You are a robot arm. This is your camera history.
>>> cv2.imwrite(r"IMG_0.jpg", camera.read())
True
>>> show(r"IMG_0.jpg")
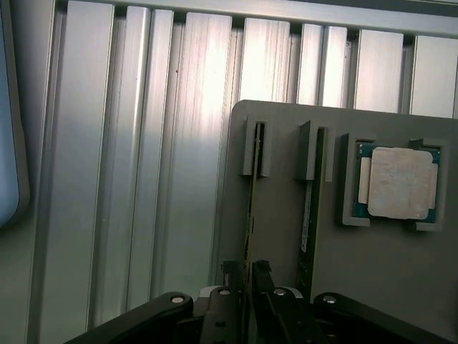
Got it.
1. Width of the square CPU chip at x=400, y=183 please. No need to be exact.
2 inches
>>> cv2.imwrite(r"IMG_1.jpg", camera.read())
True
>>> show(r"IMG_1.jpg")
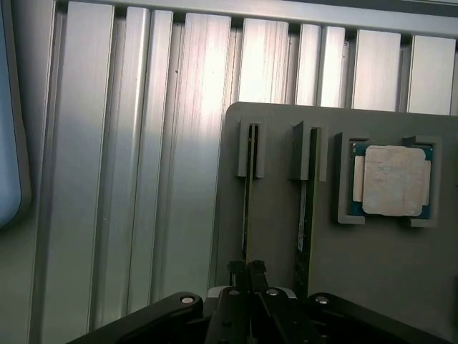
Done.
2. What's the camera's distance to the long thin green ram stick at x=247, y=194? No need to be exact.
7 inches
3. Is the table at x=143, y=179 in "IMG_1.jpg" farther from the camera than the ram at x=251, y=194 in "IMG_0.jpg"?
yep
